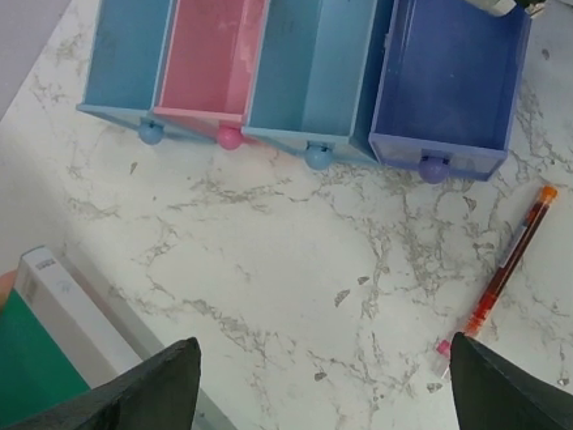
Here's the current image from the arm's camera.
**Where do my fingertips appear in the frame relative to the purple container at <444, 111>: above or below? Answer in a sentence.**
In the frame, the fingertips are below the purple container at <444, 111>.

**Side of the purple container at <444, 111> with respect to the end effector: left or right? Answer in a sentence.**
The side of the gripper that the purple container is on is the right.

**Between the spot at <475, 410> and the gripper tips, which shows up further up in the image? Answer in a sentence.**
In the image, the gripper tips appear further up.

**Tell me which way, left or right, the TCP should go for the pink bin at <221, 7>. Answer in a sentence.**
From the hand's current position, the pink bin at <221, 7> is to the left.

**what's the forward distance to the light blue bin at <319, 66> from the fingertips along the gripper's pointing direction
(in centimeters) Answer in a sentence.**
Depth-wise, along the approach, the light blue bin at <319, 66> lies in front of the fingers by 28.2 centimetres.

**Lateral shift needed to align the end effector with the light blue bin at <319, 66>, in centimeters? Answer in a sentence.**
With respect to the gripper tips, the lateral displacement of the light blue bin at <319, 66> is 0.5 centimetres left.

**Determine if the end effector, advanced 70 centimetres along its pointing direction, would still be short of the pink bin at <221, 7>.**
no

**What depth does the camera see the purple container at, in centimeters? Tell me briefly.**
The depth at the purple container is 33.4 centimetres.

